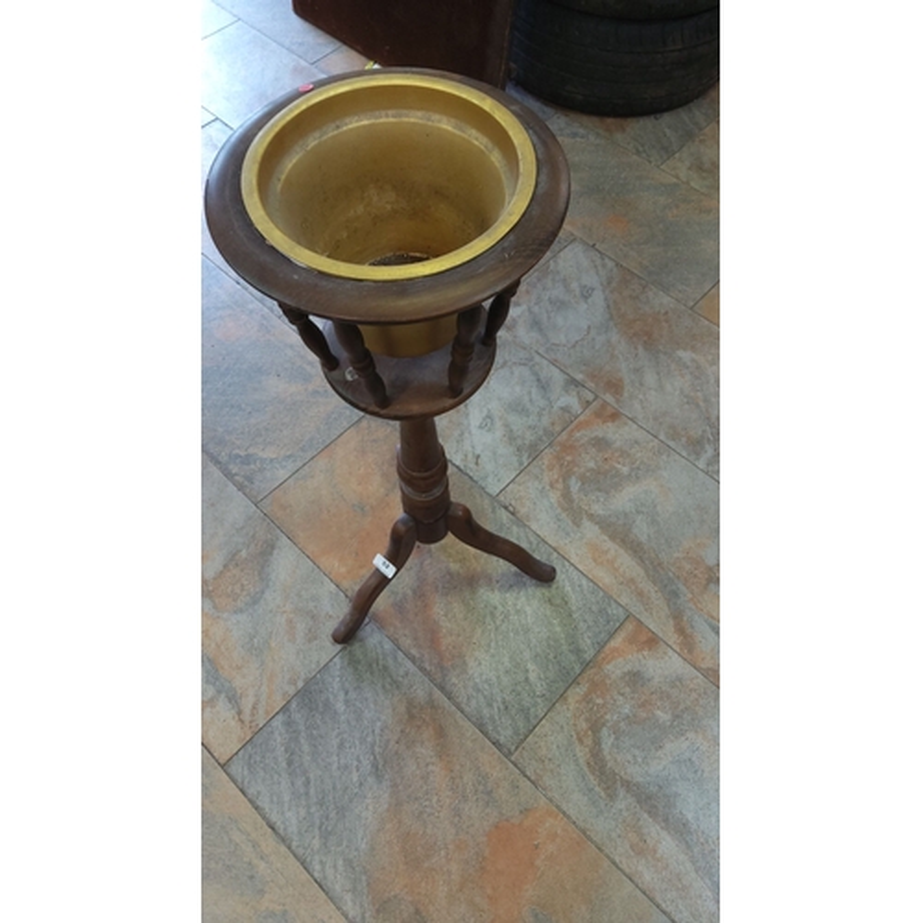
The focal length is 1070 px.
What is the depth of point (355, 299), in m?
0.92
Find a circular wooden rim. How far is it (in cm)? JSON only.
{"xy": [401, 290], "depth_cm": 92.6}
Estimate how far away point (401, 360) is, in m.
1.14
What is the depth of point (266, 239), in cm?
95.3
